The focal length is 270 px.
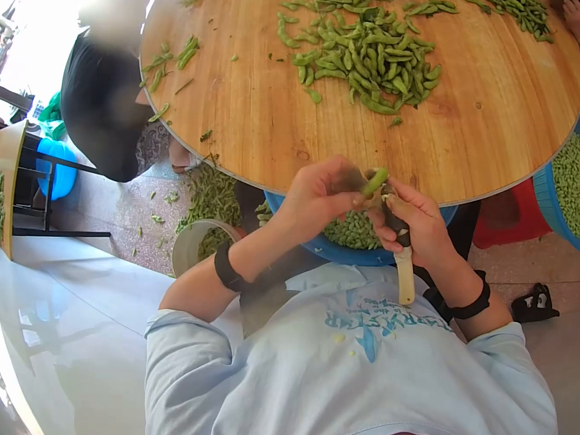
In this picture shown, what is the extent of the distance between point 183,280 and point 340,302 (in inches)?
8.17

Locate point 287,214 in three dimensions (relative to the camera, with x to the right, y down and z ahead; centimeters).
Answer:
(-0.2, -0.4, 29.3)

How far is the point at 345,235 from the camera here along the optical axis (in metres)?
0.565

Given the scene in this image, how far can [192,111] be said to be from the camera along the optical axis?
42.3cm

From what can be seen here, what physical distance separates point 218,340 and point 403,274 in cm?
24.6

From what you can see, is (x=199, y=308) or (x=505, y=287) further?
(x=505, y=287)

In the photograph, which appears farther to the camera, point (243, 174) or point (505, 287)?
point (505, 287)

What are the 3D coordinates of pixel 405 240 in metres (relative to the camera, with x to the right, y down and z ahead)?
(0.140, 0.029, 0.305)

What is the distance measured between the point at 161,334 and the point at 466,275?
15.40 inches

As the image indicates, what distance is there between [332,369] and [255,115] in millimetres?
360

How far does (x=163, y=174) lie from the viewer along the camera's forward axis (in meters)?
1.277

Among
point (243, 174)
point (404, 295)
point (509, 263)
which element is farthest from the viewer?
point (509, 263)

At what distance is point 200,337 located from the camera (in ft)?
0.889

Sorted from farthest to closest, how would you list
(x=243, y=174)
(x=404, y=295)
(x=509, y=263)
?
(x=509, y=263)
(x=243, y=174)
(x=404, y=295)

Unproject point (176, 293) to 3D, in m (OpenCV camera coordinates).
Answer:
(-0.160, 0.104, 0.336)

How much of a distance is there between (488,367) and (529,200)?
630 millimetres

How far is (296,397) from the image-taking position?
18.4cm

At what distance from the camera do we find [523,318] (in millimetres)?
813

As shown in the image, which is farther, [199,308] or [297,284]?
[297,284]

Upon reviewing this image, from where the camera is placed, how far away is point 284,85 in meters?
0.389

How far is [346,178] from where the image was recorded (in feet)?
1.015

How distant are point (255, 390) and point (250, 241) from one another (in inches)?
6.59

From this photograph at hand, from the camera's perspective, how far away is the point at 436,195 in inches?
13.30
